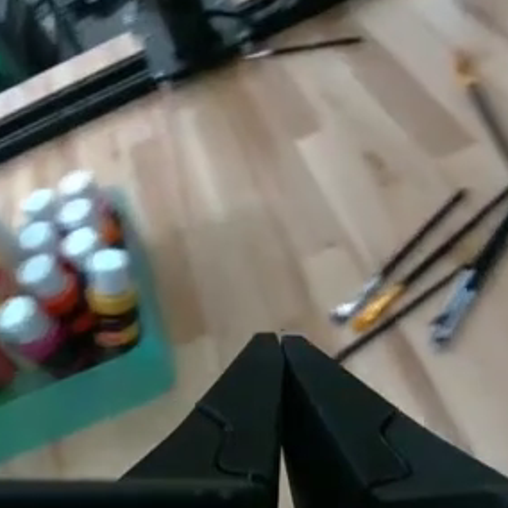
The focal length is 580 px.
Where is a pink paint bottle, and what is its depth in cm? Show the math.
Location: (27, 328)
Opposite edges: (22, 355), (54, 321)
Size in pixels = √((54 - 22)² + (355 - 321)²) = 47 px
True size ≈ 3.2 cm
Depth = focal length × true size / size in pixels = 580 × 3.2 / 47 = 39.5 cm
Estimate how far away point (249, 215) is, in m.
0.521
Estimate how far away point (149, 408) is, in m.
0.431
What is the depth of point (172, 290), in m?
0.497
